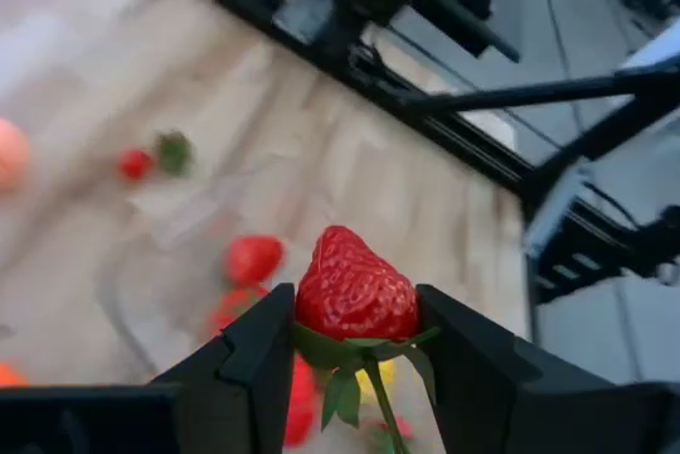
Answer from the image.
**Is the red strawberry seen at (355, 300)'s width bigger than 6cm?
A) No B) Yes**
A

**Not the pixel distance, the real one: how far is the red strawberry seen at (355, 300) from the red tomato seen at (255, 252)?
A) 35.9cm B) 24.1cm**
B

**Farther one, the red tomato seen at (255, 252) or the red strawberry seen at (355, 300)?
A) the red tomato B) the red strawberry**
A

